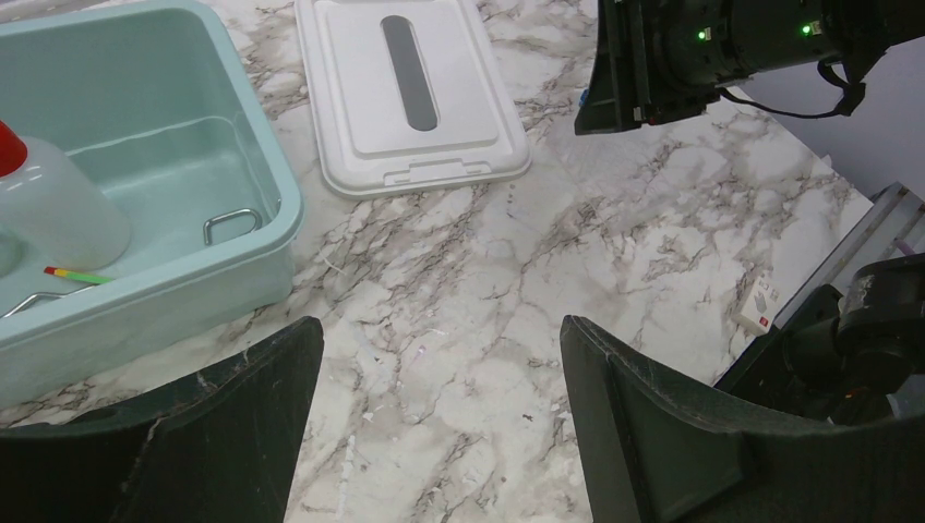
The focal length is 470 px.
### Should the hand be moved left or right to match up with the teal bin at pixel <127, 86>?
Left.

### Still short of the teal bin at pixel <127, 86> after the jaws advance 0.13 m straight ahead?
Yes.

